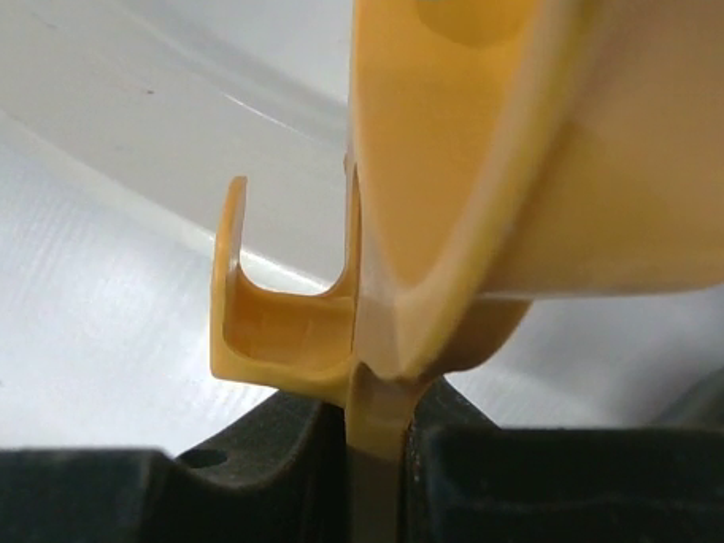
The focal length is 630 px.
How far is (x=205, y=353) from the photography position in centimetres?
26.5

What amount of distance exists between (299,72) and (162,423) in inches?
6.30

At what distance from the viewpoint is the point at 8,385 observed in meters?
0.292

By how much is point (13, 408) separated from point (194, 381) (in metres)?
0.093

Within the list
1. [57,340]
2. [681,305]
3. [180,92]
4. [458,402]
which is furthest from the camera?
[57,340]

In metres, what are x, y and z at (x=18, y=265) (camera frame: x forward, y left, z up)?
(0.278, 0.148, 0.002)

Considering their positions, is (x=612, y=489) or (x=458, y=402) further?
(x=458, y=402)

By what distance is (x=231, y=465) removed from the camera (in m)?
0.071

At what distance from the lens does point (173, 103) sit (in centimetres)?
24.3

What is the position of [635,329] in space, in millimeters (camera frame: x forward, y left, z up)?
(223, -101, -21)

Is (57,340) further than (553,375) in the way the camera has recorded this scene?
Yes

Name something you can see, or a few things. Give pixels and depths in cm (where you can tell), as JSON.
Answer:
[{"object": "tub", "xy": [124, 18], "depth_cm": 24.2}, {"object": "scoop", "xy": [648, 97]}]

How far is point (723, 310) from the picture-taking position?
0.701 ft

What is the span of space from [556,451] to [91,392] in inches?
11.09

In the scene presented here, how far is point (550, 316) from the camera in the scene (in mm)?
228

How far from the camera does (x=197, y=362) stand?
0.267 meters

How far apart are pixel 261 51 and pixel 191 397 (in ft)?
0.475

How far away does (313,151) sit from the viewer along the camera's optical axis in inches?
9.26
